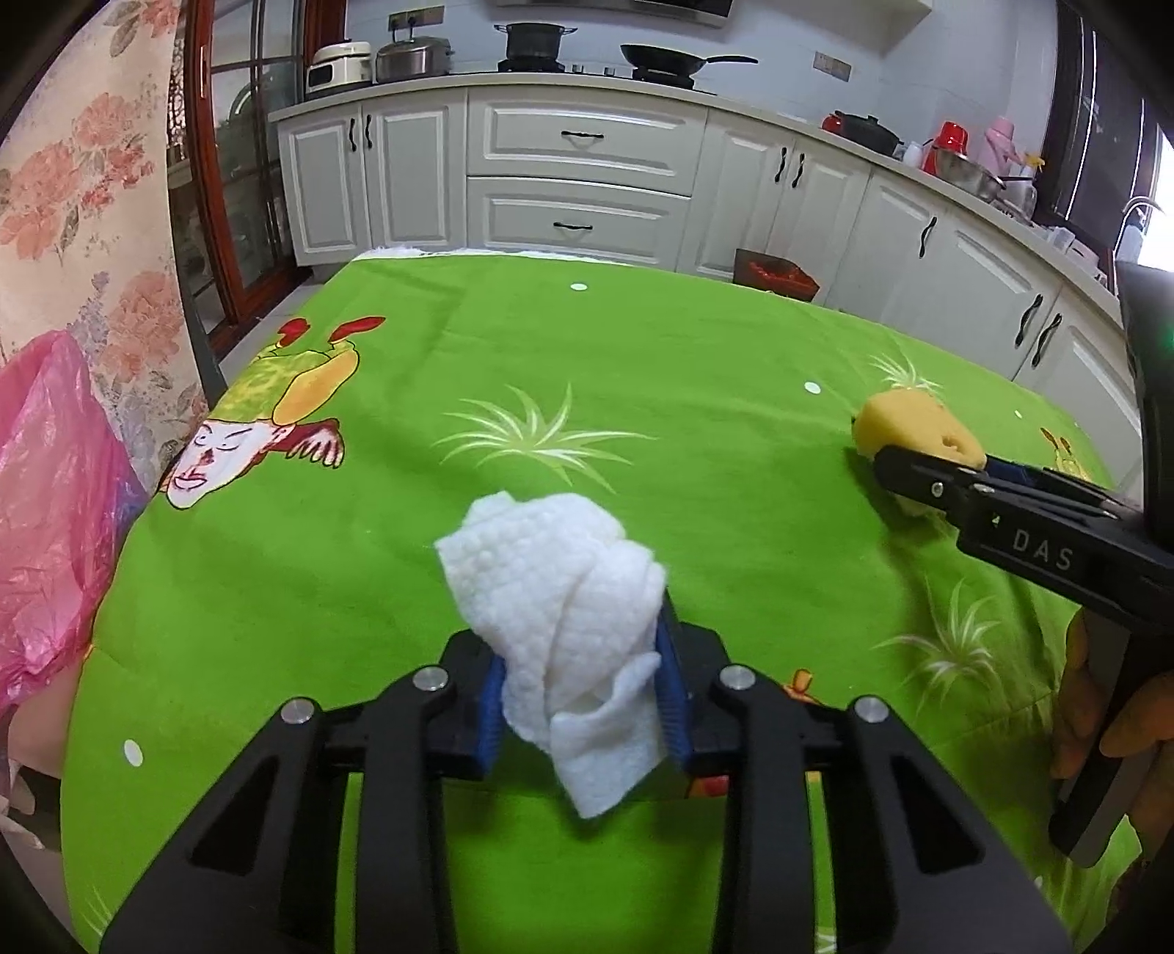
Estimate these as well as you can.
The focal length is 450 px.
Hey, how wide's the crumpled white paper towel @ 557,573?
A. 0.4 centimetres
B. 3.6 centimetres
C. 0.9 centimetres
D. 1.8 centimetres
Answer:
B
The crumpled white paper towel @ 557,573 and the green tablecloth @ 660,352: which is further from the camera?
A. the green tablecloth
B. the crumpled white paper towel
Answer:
A
